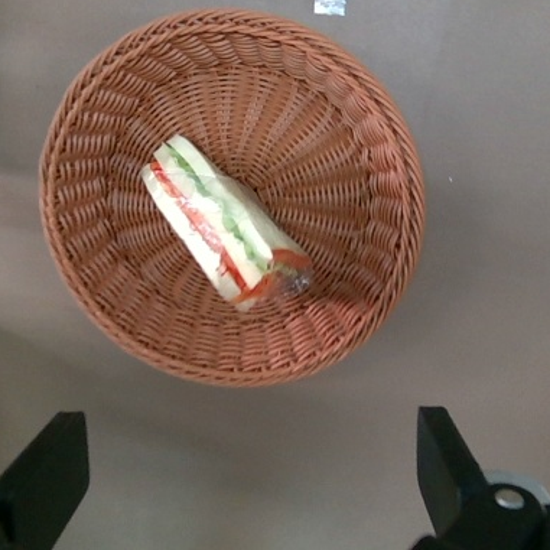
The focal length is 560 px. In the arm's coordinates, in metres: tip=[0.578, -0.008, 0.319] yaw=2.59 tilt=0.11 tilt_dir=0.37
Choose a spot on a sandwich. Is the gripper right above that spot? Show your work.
Sandwich: at (224, 225)
Where the gripper would land: (298, 180)
Gap right in the image ≈ -0.048 m
Gap up in the image ≈ -0.015 m
Image right, in the arm's axes = (cos(yaw), sin(yaw)) = (cos(2.59), sin(2.59)) = (-0.852, 0.524)
Image up, in the arm's axes = (-sin(yaw), cos(yaw)) = (-0.524, -0.852)
Move = gap right × image right + gap up × image up = -0.048 × (-0.852, 0.524) + (-0.015) × (-0.524, -0.852) = (0.049, -0.012) m
Target = tip + move = (0.578, -0.008) + (0.049, -0.012) = (0.627, -0.020) m
Length of the move = √(0.049² + (-0.012)²) = 0.050 m
Lined up (within 0.02 m)? 0.050 ≥ 0.02, so no
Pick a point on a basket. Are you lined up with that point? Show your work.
Basket: at (114, 74)
Where the gripper would land: (298, 180)
Gap right in the image ≈ -0.130 m
Gap up in the image ≈ 0.088 m
Image right, in the arm's axes = (cos(yaw), sin(yaw)) = (cos(2.59), sin(2.59)) = (-0.852, 0.524)
Image up, in the arm's axes = (-sin(yaw), cos(yaw)) = (-0.524, -0.852)
Move = gap right × image right + gap up × image up = -0.130 × (-0.852, 0.524) + 0.088 × (-0.524, -0.852) = (0.065, -0.143) m
Target = tip + move = (0.578, -0.008) + (0.065, -0.143) = (0.643, -0.151) m
Length of the move = √(0.065² + (-0.143)²) = 0.157 m
Lined up (within 0.02 m)? 0.157 ≥ 0.02, so no
